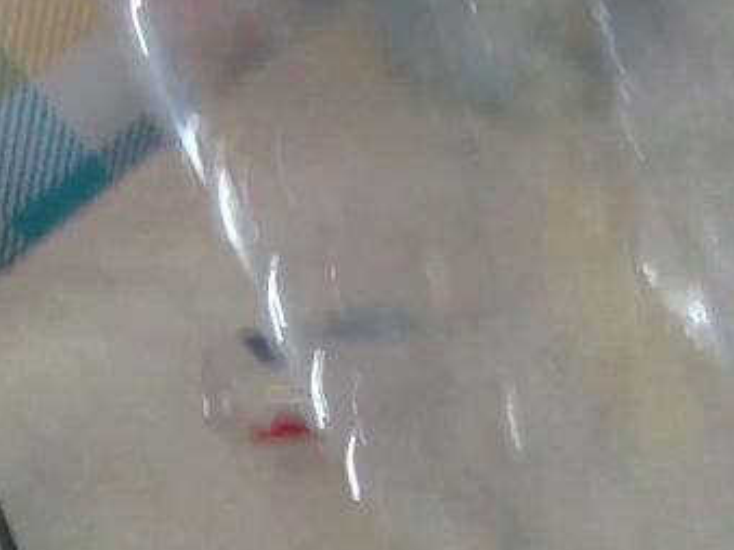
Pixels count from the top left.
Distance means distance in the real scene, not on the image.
The direct distance between point [698, 221] and point [76, 98] works out to 45.3 centimetres.
The image puts point [76, 98] at a depth of 64.2 centimetres.
From the lens, point [698, 221] is about 46.4 centimetres away.
The distance from the camera to point [371, 449] comes out to 45.4 centimetres.
Of point [689, 514] and point [652, 254], the lower depth value goes to point [689, 514].
In camera coordinates, point [585, 440] has a depth of 42.2 centimetres.
Looking through the camera, point [726, 319] is about 43.3 centimetres away.
